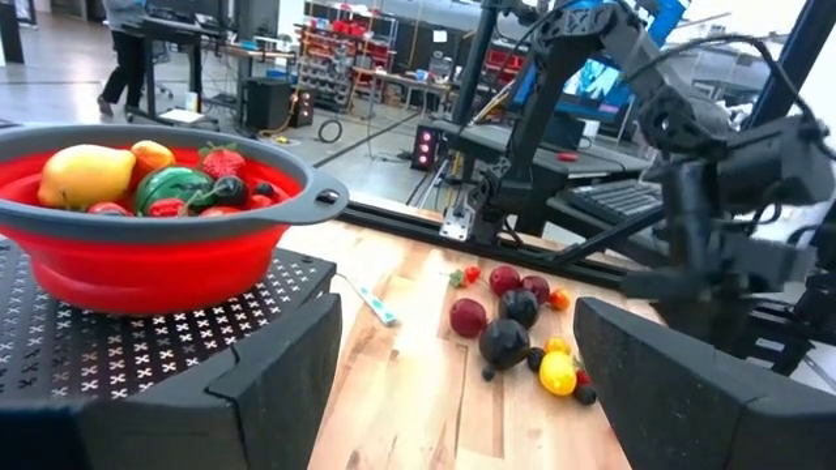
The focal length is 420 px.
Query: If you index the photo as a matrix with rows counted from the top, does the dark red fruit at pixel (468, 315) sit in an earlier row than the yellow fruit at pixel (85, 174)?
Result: No
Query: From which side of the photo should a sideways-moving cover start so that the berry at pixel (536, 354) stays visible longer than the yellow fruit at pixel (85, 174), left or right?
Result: Left
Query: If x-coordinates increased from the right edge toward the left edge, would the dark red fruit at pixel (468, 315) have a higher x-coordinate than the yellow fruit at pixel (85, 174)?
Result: No
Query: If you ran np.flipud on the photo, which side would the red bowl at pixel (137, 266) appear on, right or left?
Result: Left
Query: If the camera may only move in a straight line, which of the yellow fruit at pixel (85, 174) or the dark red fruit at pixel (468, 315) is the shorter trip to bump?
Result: The yellow fruit
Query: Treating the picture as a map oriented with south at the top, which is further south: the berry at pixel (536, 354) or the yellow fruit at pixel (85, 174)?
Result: The yellow fruit
